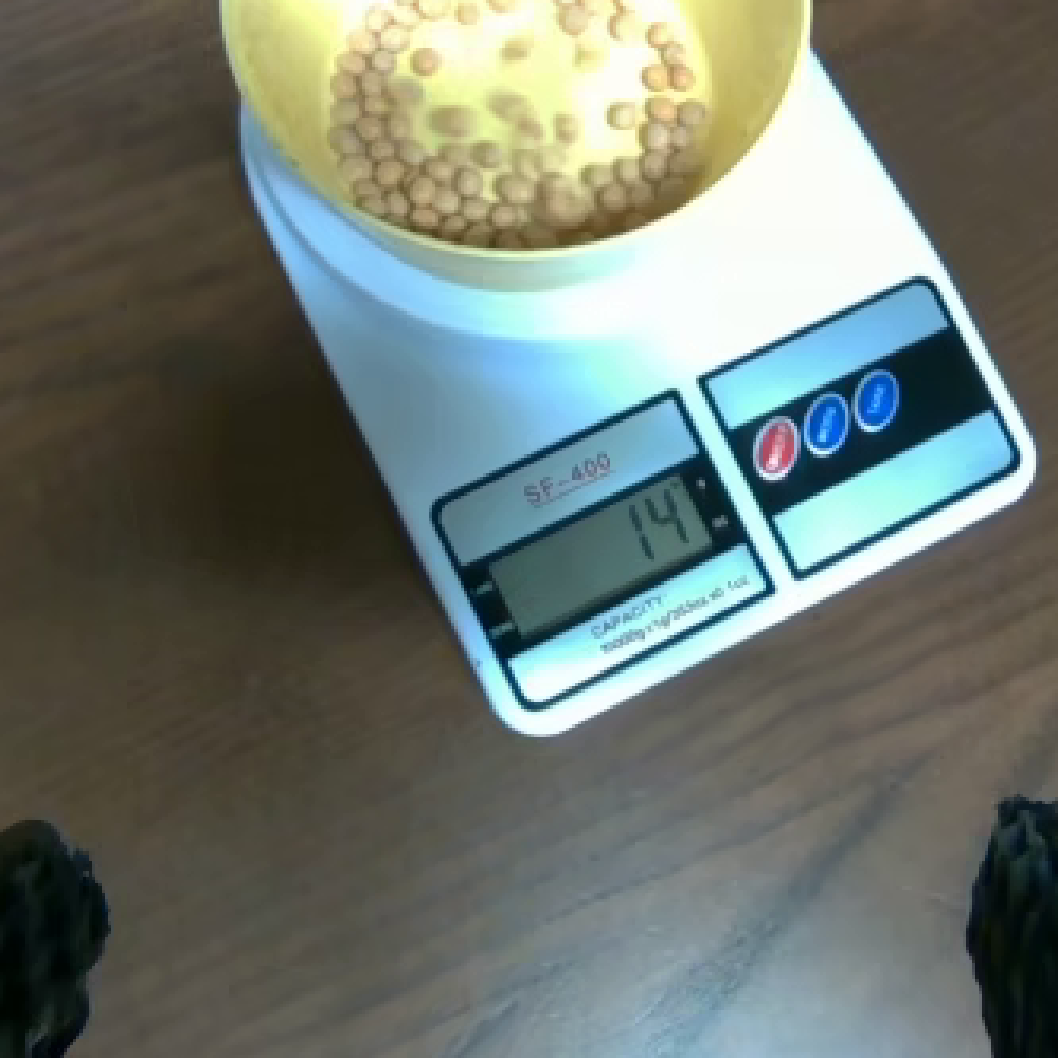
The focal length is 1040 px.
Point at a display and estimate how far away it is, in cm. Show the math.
Position in the image: (643, 535)
Edge pixels: (507, 601), (696, 509)
Span in pixels = √((696 − 507)² + (601 − 509)²) = 210 px
Actual span ≈ 5.1 cm
Depth = focal length × actual span / span in pixels = 1040 × 5.1 / 210 = 25.3 cm
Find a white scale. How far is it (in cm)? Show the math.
Position in the image: (665, 474)
Edge pixels: (366, 441), (889, 179)
Span in pixels = √((889 − 366)² + (441 − 179)²) = 585 px
Actual span ≈ 15.1 cm
Depth = focal length × actual span / span in pixels = 1040 × 15.1 / 585 = 26.8 cm
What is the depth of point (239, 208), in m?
0.28
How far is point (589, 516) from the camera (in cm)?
24.9
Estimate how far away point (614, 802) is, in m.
0.25
